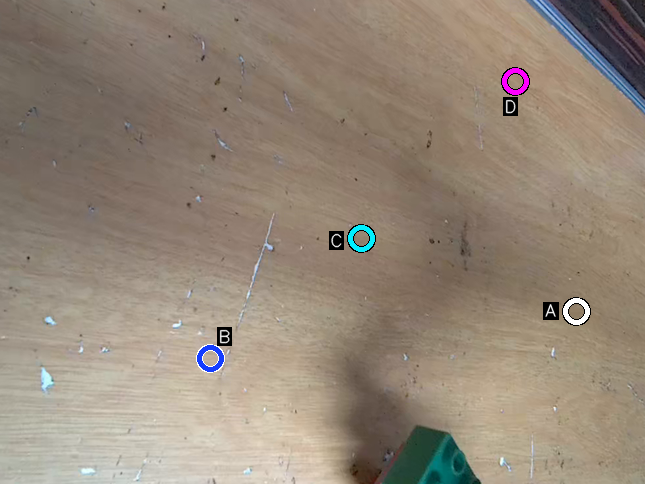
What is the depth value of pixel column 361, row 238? Its depth is about 10.9 inches.
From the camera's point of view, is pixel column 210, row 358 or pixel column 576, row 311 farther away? I think pixel column 576, row 311.
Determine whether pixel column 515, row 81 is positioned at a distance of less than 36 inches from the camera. yes
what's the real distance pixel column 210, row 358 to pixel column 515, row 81 I'd say 14.6 inches.
